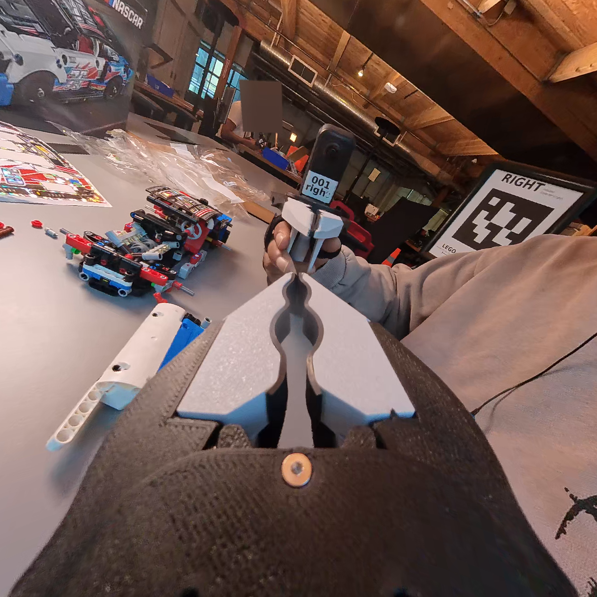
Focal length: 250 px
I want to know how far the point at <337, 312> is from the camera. The camera is 0.102 metres from the point at <337, 312>.
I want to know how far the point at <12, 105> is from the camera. The camera is 0.385 metres from the point at <12, 105>.
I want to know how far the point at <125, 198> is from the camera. The camera is 0.391 metres from the point at <125, 198>.
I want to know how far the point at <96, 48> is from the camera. The camera is 0.445 metres from the point at <96, 48>.
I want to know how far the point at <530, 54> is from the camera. The camera is 3.012 metres from the point at <530, 54>.
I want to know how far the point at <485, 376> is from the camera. The camera is 0.253 metres from the point at <485, 376>.
